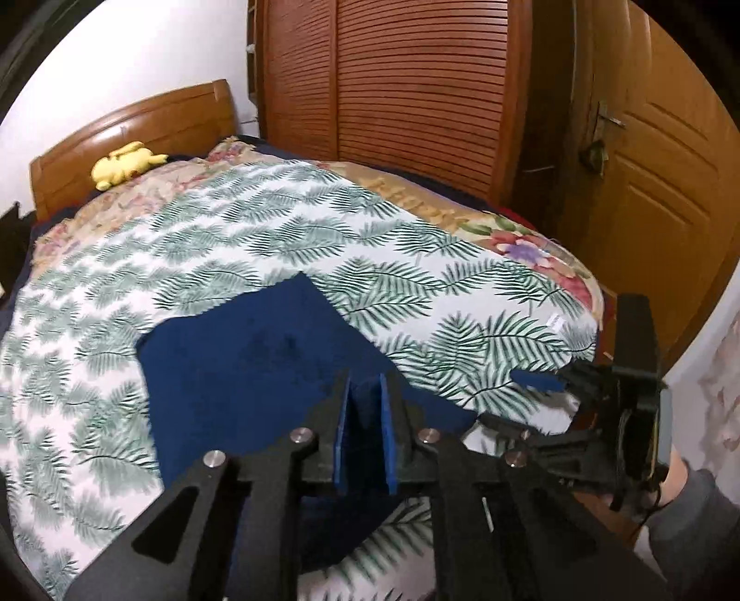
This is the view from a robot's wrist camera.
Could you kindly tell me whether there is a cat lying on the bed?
No, there is no cat on the bed.
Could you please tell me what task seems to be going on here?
Folding a dark blue cloth
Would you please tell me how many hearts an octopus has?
Three hearts
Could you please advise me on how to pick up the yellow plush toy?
Please grip it gently around its body, so that its seams aren't strained.
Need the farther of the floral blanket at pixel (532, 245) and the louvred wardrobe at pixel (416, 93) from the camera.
The louvred wardrobe
